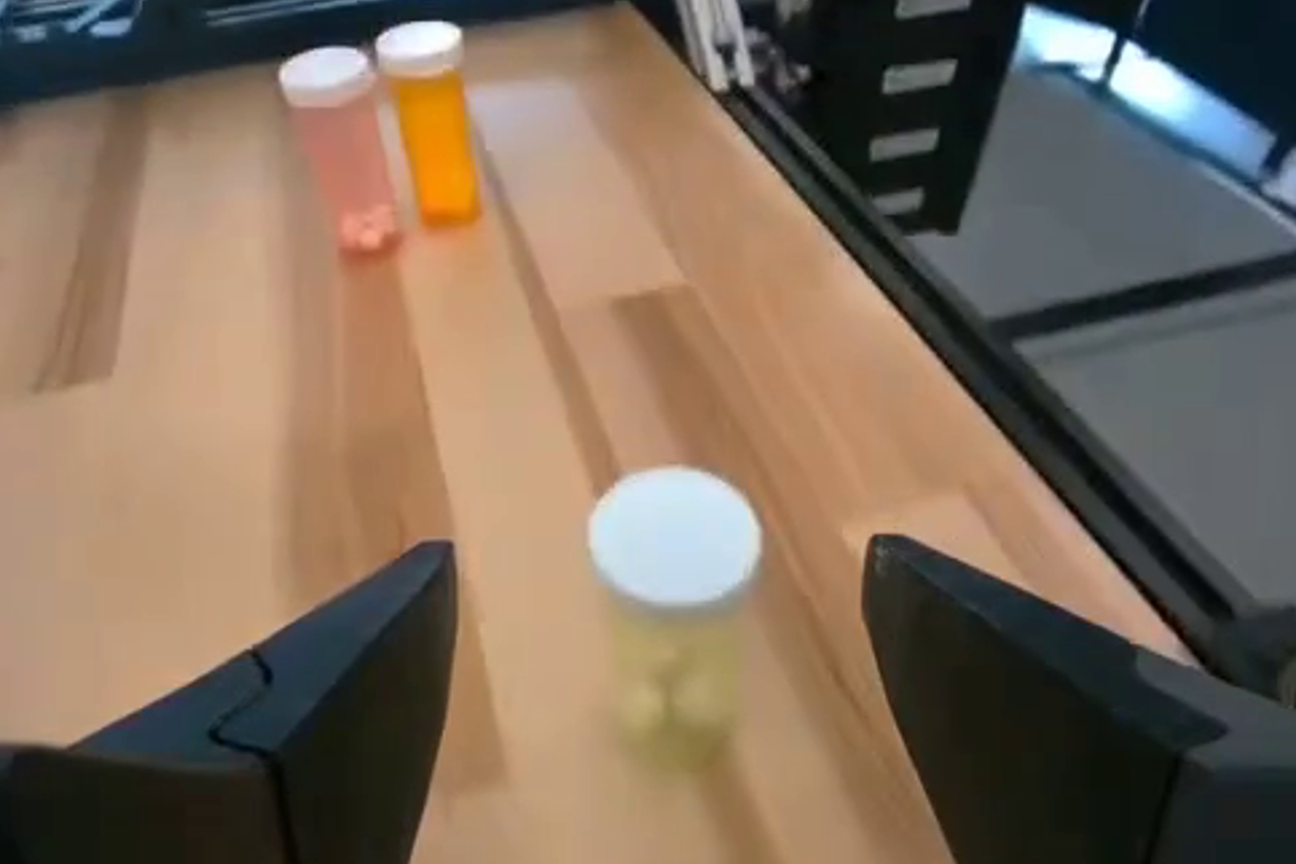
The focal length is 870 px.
Looking at this photo, which side of the pink bottle at pixel [336, 154] holds the yellowish medicine bottle at pixel [672, 605], right or left?
=> right
Suppose a cable pulls the yellowish medicine bottle at pixel [672, 605] and the orange bottle at pixel [427, 122] toward the lens at the same speed. Does the yellowish medicine bottle at pixel [672, 605] arrive first?
=> yes
Suppose the orange bottle at pixel [427, 122] gets nudged to the left in the picture; would it end up more centred?
=> no
Which side edge of the image is the pink bottle at pixel [336, 154] not nearer to than the yellowish medicine bottle at pixel [672, 605], left or right?
=> right
If a robot cleared objects in order of distance from the camera, nearest first, would the pink bottle at pixel [336, 154] be cleared before the yellowish medicine bottle at pixel [672, 605]?
=> no
In image coordinates where y increases downward, which object has the bigger y value: the yellowish medicine bottle at pixel [672, 605] or the pink bottle at pixel [336, 154]?
=> the yellowish medicine bottle
